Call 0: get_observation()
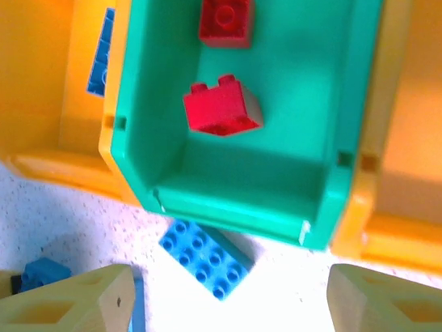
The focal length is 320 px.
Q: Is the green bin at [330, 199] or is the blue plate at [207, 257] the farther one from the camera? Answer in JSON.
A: {"answer": "blue plate"}
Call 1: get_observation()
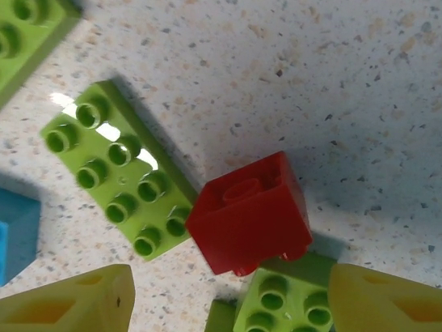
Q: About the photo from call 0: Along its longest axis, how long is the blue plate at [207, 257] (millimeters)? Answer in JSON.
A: {"answer_mm": 62}
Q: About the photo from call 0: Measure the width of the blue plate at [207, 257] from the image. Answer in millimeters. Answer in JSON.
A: {"answer_mm": 35}
